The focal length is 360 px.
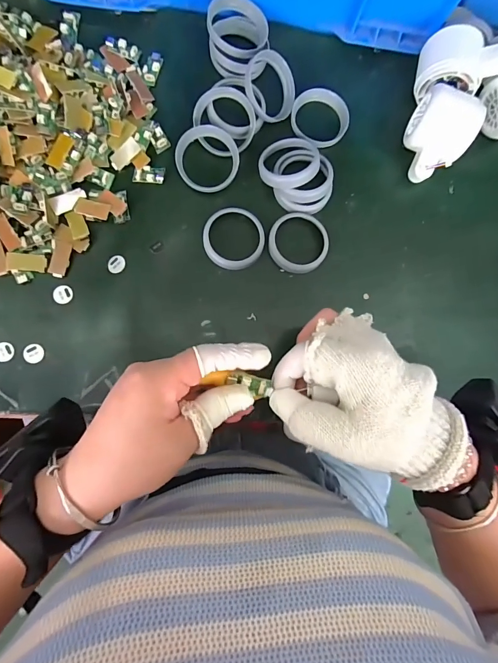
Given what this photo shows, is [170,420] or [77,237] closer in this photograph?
[170,420]

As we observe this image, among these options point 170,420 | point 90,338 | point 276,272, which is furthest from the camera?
point 276,272

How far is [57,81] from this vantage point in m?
0.335

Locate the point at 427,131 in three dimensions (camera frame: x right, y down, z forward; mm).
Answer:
(174, -195, 352)

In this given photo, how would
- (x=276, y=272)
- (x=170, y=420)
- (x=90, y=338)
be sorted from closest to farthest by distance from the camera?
(x=170, y=420) → (x=90, y=338) → (x=276, y=272)

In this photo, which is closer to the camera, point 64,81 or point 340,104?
point 64,81

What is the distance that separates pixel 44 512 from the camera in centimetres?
21.0

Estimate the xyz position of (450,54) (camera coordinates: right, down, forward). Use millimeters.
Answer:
(203, -280, 365)

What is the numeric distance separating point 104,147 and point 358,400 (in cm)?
32.1

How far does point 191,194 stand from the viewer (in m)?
0.345

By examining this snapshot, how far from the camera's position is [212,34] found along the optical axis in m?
0.341

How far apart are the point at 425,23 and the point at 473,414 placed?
39.0 cm

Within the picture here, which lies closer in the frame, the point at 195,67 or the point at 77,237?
the point at 77,237

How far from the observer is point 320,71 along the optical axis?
1.253ft

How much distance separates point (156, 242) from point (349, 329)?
190 mm

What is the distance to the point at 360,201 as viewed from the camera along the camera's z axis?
373 millimetres

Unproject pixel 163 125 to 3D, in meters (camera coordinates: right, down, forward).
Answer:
(-0.084, -0.201, 0.352)

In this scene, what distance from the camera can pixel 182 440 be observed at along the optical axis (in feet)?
0.727

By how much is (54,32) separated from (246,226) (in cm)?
27.6

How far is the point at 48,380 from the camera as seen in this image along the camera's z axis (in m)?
0.315

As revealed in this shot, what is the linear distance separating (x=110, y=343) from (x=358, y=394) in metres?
0.218

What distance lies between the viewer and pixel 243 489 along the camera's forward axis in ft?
1.174

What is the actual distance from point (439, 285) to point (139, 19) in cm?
41.2
